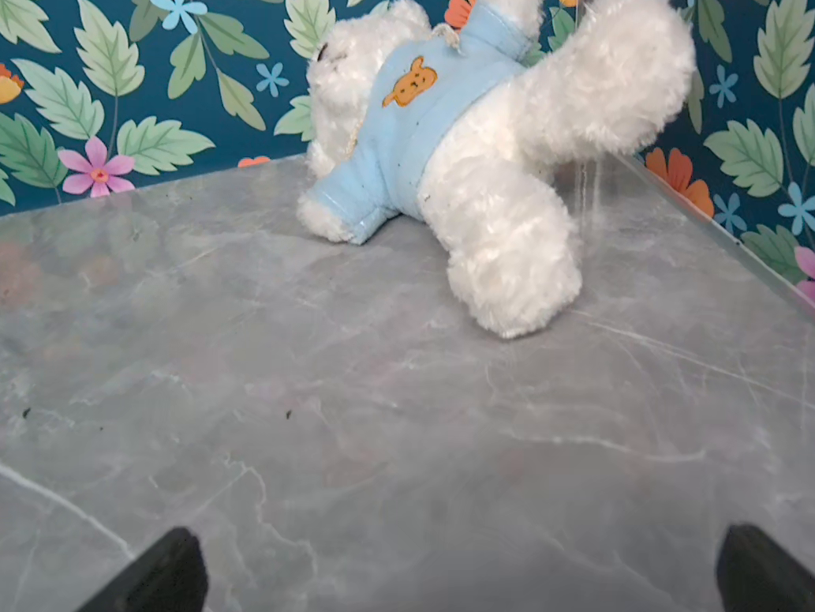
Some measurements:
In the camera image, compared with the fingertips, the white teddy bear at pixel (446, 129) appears higher.
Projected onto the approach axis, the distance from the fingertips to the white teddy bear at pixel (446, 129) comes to 25.3 cm.
